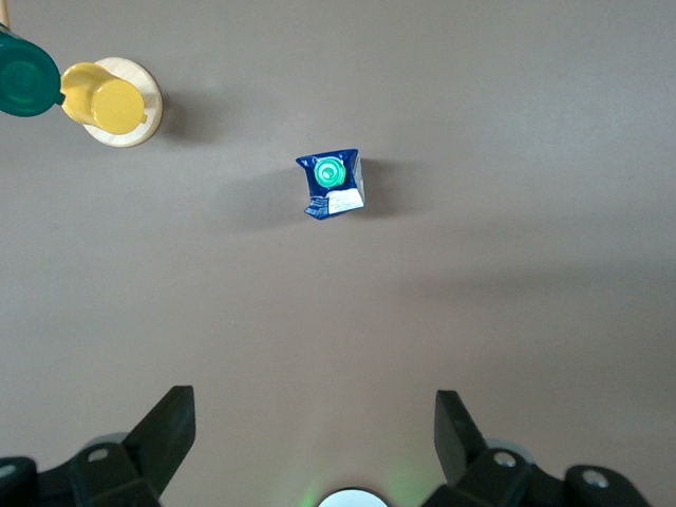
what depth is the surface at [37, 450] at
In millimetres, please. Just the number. 745
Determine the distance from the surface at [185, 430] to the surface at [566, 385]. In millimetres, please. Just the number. 716
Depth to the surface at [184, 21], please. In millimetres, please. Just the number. 604
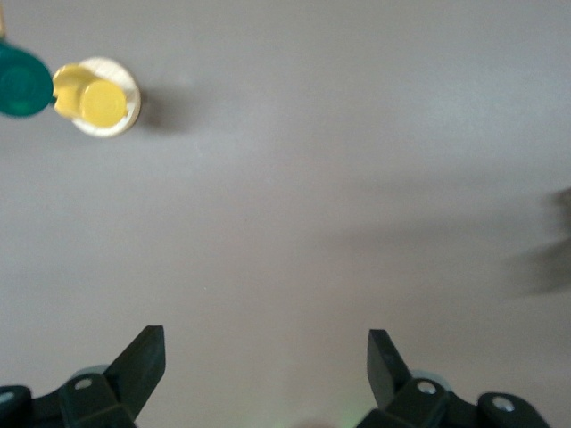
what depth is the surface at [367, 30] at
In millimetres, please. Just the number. 572
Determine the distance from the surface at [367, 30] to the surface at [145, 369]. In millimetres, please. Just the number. 604
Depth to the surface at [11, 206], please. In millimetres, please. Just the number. 639
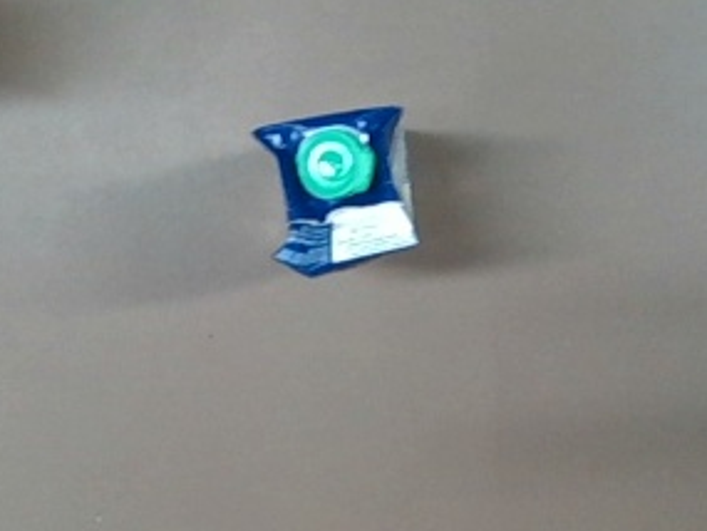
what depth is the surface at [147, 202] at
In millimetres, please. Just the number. 647
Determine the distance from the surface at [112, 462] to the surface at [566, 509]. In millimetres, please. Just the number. 319
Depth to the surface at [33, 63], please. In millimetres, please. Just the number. 642
